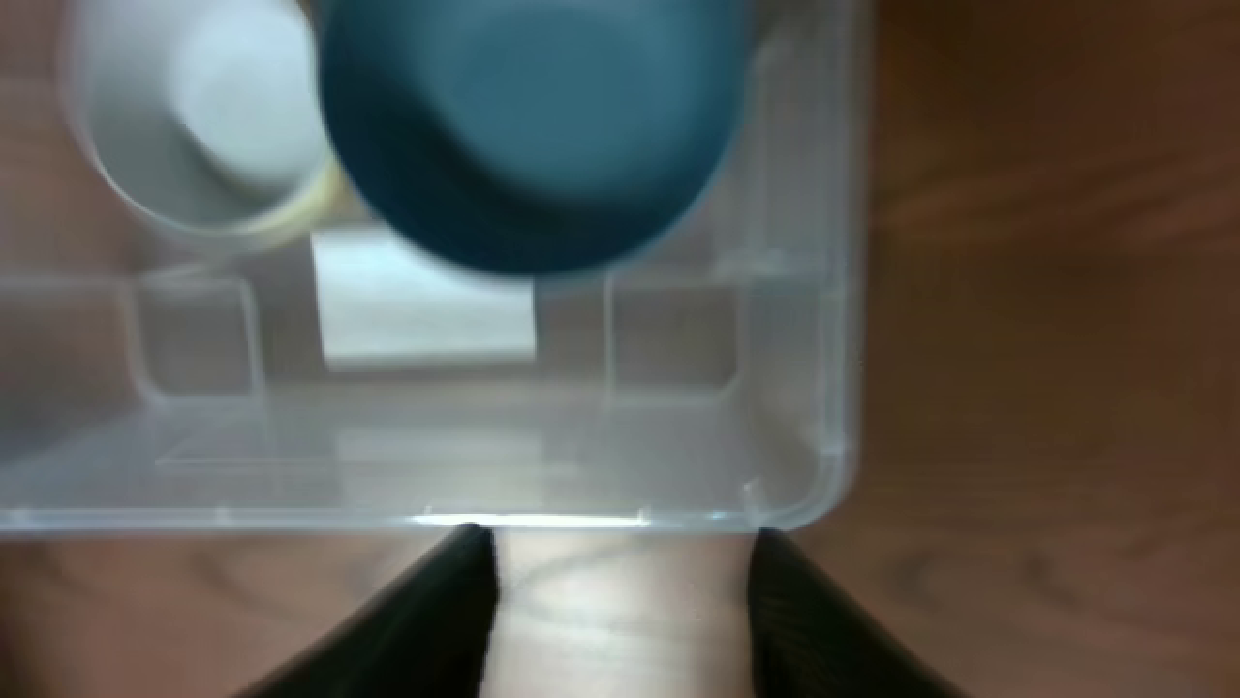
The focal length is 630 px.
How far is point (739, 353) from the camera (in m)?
0.349
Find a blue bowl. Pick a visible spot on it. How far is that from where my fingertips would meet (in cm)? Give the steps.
Where the fingertips would meet: pixel (613, 577), depth ~ 9.5 cm
Blue bowl: pixel (531, 117), depth ~ 30.2 cm
Forward = object depth - fingertip depth = 30.2 - 9.5 = 20.7 cm
Right of the fingertips ~ -4.0 cm
Down from the fingertips ~ -14.5 cm
Straight-line distance = sqrt(forward**2 + right**2 + down**2) = sqrt(20.7**2 + (-4.0)**2 + (-14.5)**2) = 25.6 cm
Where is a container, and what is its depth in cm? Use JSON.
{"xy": [669, 423], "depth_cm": 35.8}
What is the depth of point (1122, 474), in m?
0.348
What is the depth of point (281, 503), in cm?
38.0
